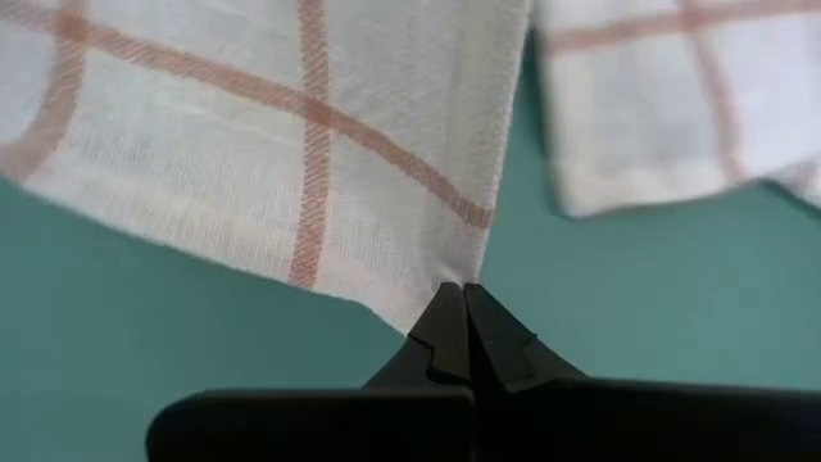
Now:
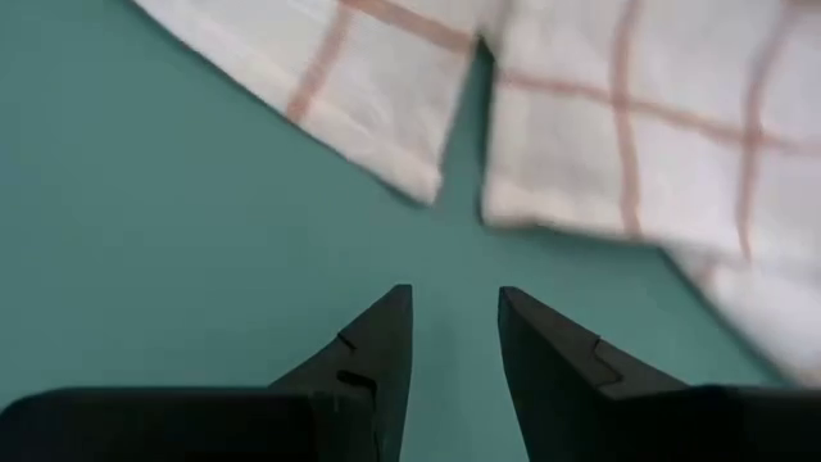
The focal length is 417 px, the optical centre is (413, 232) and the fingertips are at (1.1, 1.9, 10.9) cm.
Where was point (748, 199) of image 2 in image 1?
out of view
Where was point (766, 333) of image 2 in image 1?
out of view
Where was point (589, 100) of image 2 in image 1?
[657, 35]
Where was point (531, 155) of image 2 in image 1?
[603, 128]
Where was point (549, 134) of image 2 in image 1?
[619, 93]
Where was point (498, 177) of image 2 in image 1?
[570, 166]
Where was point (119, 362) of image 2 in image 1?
out of view
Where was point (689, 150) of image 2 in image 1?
[780, 45]
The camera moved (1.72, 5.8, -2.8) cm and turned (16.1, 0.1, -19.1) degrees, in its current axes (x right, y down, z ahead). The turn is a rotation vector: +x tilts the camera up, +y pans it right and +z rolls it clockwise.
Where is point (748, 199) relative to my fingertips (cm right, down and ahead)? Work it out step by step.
Same point in image 1: out of view, so can't triangulate
Estimated depth: about 18.1 cm
Right of the camera: about 14.8 cm
Down from the camera: about -1.5 cm
From the fingertips = (right, down, depth) - fingertips = (14.8, -1.5, 18.1) - (1.1, 1.9, 10.9) = (13.7, -3.4, 7.2) cm
Between the fingers? no
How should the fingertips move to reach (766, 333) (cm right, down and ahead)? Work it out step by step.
Same point in image 1: out of view, so can't triangulate
Estimated depth: about 17.8 cm
Right of the camera: about 15.3 cm
Down from the camera: about 4.3 cm
From the fingertips = (right, down, depth) - fingertips = (15.3, 4.3, 17.8) - (1.1, 1.9, 10.9) = (14.2, 2.4, 6.9) cm
Between the fingers? no
